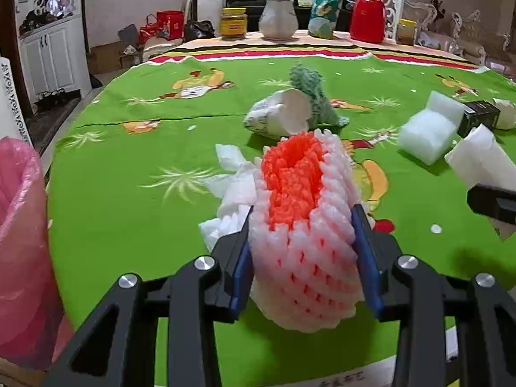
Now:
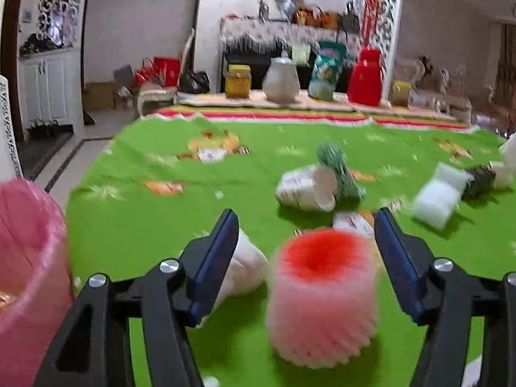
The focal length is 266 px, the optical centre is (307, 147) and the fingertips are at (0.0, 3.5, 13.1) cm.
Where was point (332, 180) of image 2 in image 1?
[305, 105]
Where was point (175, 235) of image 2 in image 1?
[140, 171]
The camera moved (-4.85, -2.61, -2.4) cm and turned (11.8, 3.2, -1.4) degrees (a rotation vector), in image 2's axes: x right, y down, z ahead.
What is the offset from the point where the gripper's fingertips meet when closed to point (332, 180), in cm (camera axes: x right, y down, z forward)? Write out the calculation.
In image 1: (305, 105)
Lens distortion: small
Corrected for the turn = (305, 105) rotated by (-11.8, -3.2, 1.4) degrees = (291, 160)
Disparity in x = 291 - 332 = -41 px
Pixels from centre = 291 - 307 = -16 px
Depth = (focal length × move right - pixels from centre × move ahead) / disparity = (266 × (-4.85) - (-16) × (-2.4)) / (-41) = (-1290.1 - 38.4) / (-41) = -1328.5 / (-41) = 32.4 cm
Right of the camera = (x - centre x) × depth / focal length = (332 - 307) × 32.4 / 266 = 3.0 cm
Down from the camera = (y - centre y) × depth / focal length = (180 - 147) × 32.4 / 266 = 4.0 cm
From the fingertips = (right, down, depth) - fingertips = (3.0, 4.0, 32.4) - (0.0, 3.5, 13.1) = (3.0, 0.5, 19.3) cm
Would closing now pinch that exact spot? no
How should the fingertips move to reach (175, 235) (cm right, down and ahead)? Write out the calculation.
In image 1: (140, 171)
Lens distortion: too large to triangulate
Estimated depth ≈ 23.8 cm
Right of the camera ≈ -13.5 cm
Down from the camera ≈ 9.0 cm
From the fingertips = (right, down, depth) - fingertips = (-13.5, 9.0, 23.8) - (0.0, 3.5, 13.1) = (-13.5, 5.5, 10.7) cm
Would closing now pinch that exact spot? no
